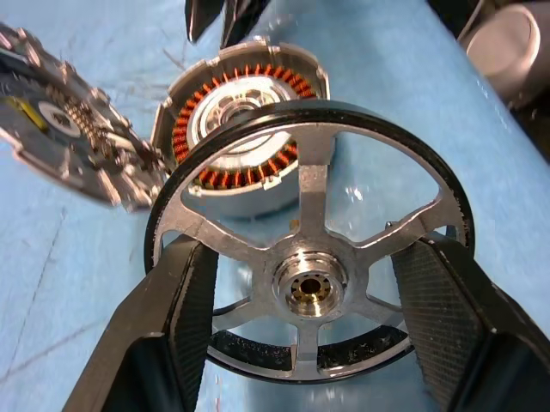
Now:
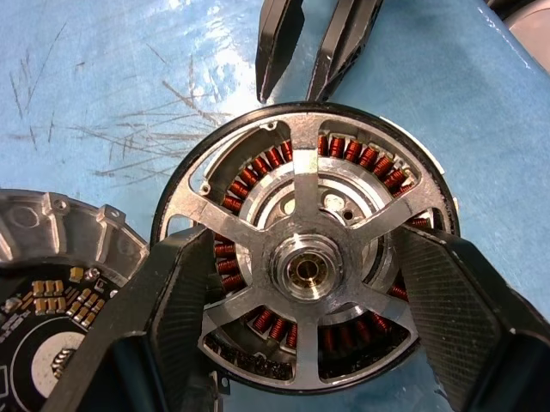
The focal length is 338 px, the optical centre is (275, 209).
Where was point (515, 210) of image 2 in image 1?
[405, 124]
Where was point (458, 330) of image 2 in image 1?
on the gripper
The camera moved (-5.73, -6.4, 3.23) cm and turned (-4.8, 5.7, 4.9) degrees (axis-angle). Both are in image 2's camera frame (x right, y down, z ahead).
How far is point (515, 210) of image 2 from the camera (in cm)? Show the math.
Same point in image 1: (405, 124)
Lens distortion: small
Without the rotation = (405, 124) rotated by (4.8, -5.7, -4.9) degrees = (362, 87)
Shift in x = 362 - 515 = -153 px
Pixels from centre = 362 - 275 = 87 px
Depth = (focal length * move right - pixels from centre * move ahead) / shift = (338 * (-5.73) - 87 * 3.23) / (-153) = (-1936.74 - 281.01) / (-153) = -2217.75 / (-153) = 14.5 cm
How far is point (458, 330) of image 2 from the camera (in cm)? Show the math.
Same point in image 1: it moves with the camera, so can't triangulate
Depth by eye ≈ 7.0 cm
